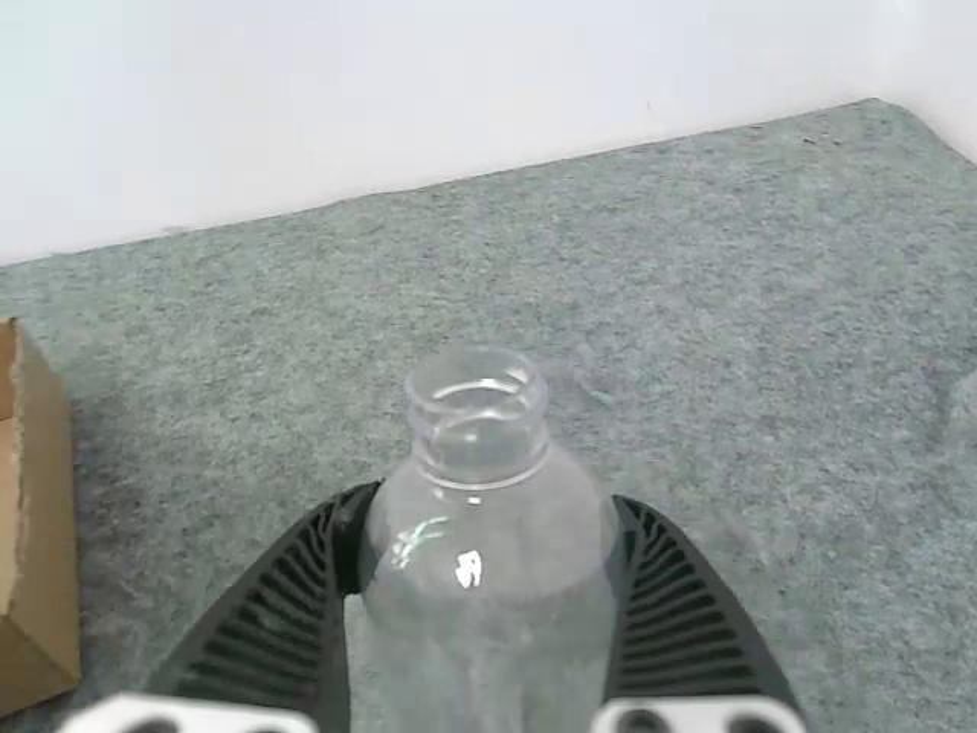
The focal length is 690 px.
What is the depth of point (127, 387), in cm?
32.4
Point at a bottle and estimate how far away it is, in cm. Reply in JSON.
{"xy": [493, 561], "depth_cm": 10.6}
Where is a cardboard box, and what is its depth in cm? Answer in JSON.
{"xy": [38, 556], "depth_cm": 22.2}
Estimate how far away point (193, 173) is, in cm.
39.1
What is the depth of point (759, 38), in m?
0.426
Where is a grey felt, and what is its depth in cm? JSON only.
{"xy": [741, 304], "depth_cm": 33.6}
